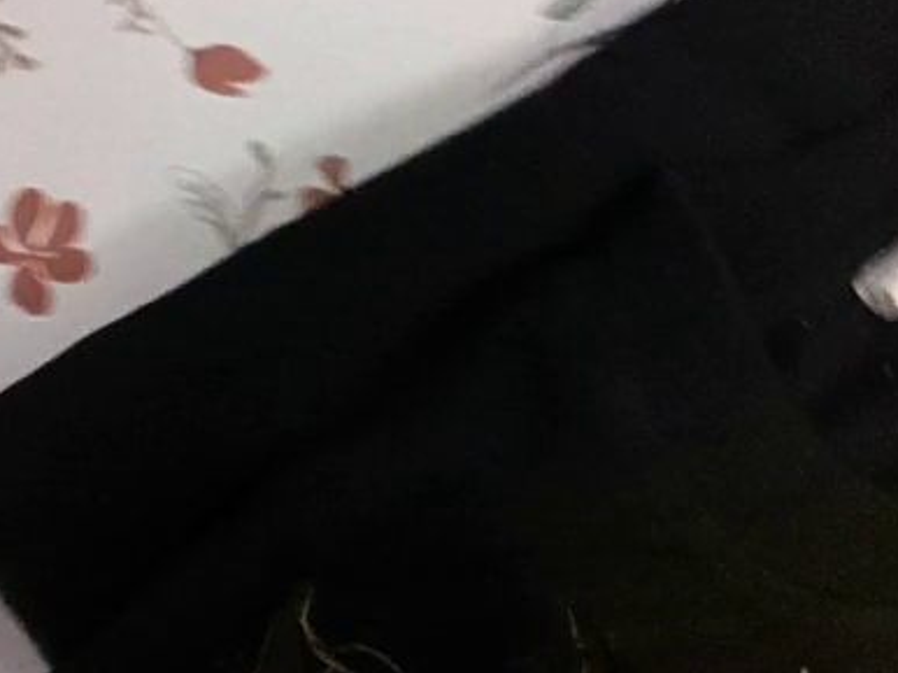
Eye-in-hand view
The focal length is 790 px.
**In this view, is the black cloth at (x=533, y=480) located to the left of the fingertips? Write 1 for yes and 0 for no.**
0

**Does forward motion of 0.0078m put the gripper's fingertips on the near side of the point level with the black cloth at (x=533, y=480)? Write 1 for yes and 0 for no.**
1

**Gripper should back off from the black cloth at (x=533, y=480). Down or up in the image?**
down

